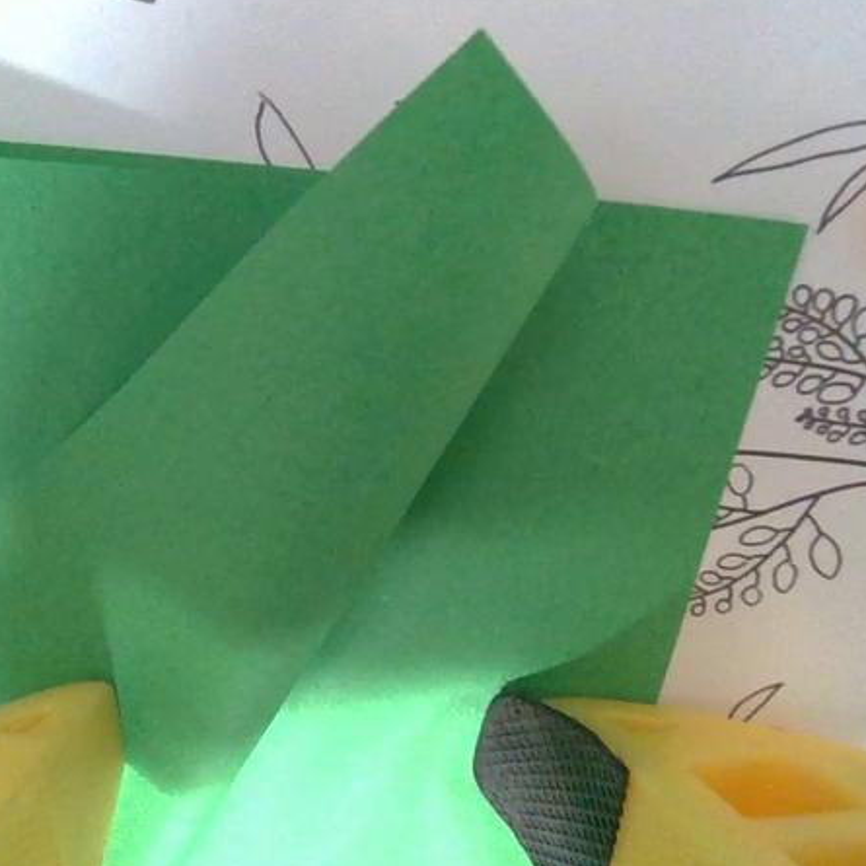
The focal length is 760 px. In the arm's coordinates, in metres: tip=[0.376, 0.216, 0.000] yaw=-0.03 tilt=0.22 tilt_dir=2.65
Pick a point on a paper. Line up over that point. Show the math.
Paper: pixel (218, 541)
Spot straight below the gripper: (336, 713)
Offset right in the image ≈ -0.011 m
Offset up in the image ≈ 0.027 m
Image right, in the arm's axes = (cos(yaw), sin(yaw)) = (cos(-0.03), sin(-0.03)) = (1.000, -0.030)
Image up, in the arm's axes = (-sin(yaw), cos(yaw)) = (0.030, 1.000)
Move = offset right · image right + offset up · image up = -0.011 · (1.000, -0.030) + 0.027 · (0.030, 1.000) = (-0.010, 0.027) m
Goal = tip + move = (0.376, 0.216) + (-0.010, 0.027) = (0.366, 0.243) m
Distance to move = √((-0.010)² + 0.027²) = 0.029 m
Lined up before the move (within 0.02 m)? 0.029 ≥ 0.02, so no
